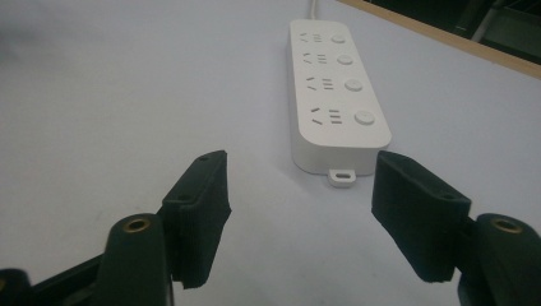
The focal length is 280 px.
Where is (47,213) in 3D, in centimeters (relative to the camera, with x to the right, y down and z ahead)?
(-13.9, 3.8, 17.2)

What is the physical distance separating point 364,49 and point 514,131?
0.595 feet

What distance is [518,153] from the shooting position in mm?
243

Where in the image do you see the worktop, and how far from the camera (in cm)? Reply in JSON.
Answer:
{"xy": [129, 96], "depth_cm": 25.5}

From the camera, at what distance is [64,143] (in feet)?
0.69

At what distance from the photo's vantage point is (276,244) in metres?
0.17

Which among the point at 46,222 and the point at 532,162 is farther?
the point at 532,162

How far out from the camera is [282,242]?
172mm

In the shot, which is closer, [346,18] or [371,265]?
[371,265]

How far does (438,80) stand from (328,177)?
209 mm

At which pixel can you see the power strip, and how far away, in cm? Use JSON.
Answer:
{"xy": [334, 89], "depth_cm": 22.9}

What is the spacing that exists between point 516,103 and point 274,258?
1.015 feet

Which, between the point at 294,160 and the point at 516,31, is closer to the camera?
the point at 294,160

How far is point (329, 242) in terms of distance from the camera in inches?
6.85

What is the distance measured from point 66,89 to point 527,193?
1.314 ft

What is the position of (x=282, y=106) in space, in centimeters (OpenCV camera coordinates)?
(1.2, -4.4, 26.1)

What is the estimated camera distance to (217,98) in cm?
26.2

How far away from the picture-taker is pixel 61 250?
0.518 feet

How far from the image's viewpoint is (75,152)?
207mm
